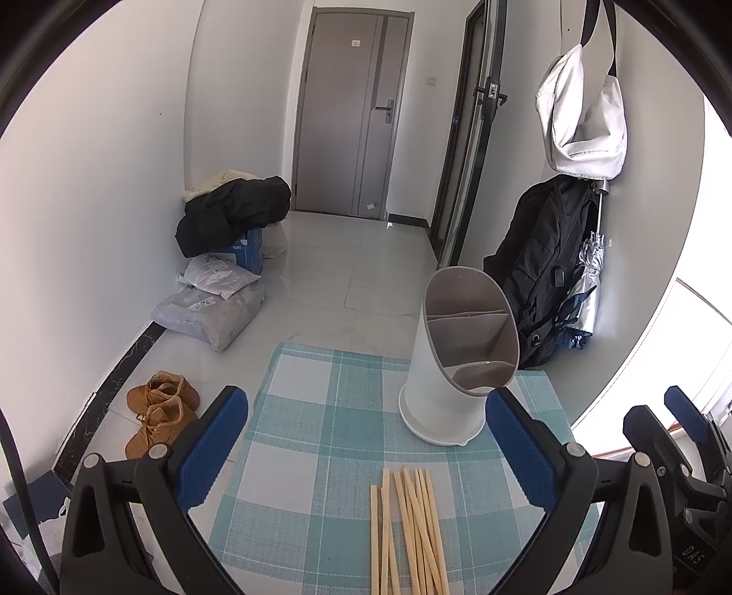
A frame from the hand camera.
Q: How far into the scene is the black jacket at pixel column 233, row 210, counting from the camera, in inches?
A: approximately 36.5 inches
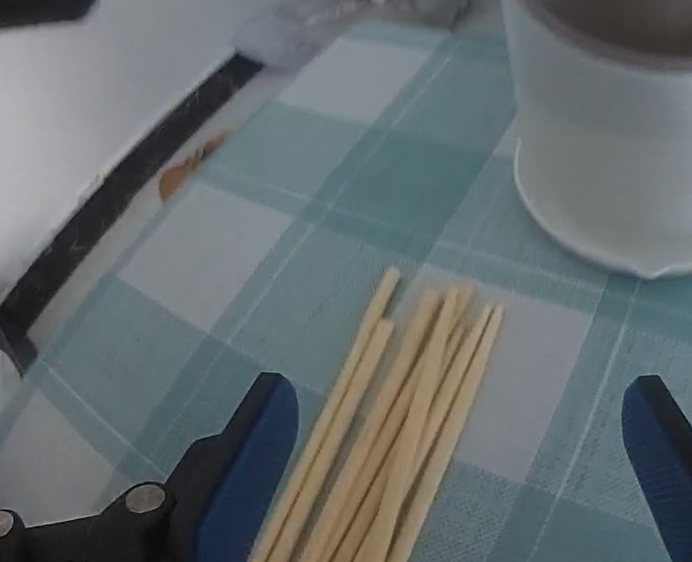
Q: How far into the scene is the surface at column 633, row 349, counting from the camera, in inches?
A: approximately 7.2 inches
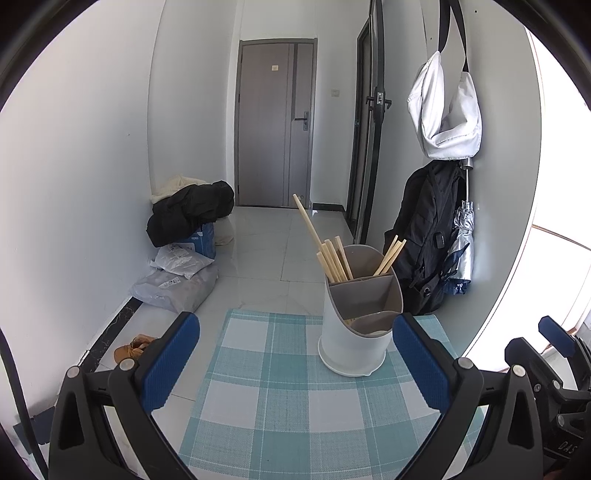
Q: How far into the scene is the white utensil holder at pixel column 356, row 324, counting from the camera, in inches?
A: approximately 10.8 inches
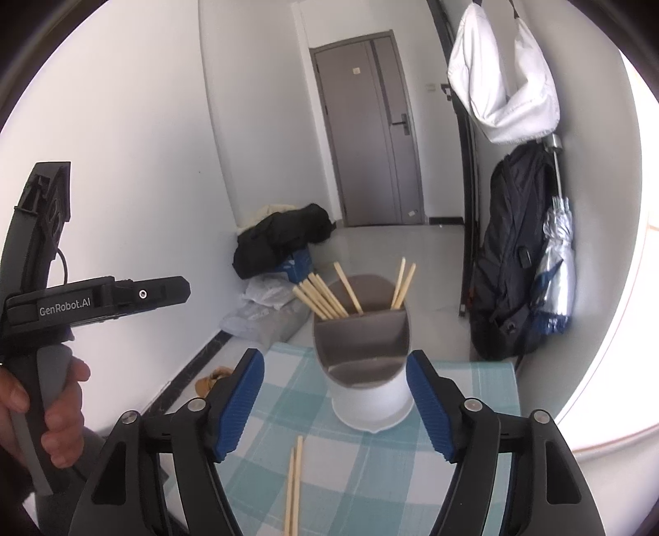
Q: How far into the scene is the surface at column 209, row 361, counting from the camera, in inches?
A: approximately 42.8 inches
